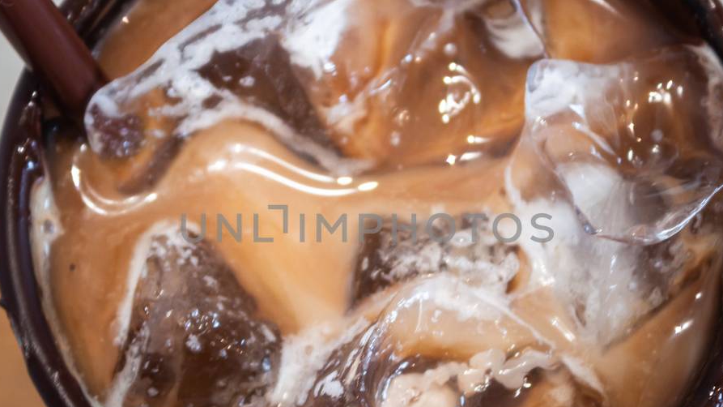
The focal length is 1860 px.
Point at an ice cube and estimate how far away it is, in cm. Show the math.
Pixel: (338, 64)
Endpoints: (90, 103), (537, 37)
Apparent size = sqrt((537 - 90)^2 + (103 - 37)^2) = 452 px
True size ≈ 4.7 cm
Depth = focal length * true size / apparent size = 1860 * 4.7 / 452 = 19.3 cm
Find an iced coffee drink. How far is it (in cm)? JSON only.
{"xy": [393, 221], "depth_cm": 18.7}
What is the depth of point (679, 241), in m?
0.179
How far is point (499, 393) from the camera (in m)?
0.177
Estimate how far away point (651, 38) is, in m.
0.188
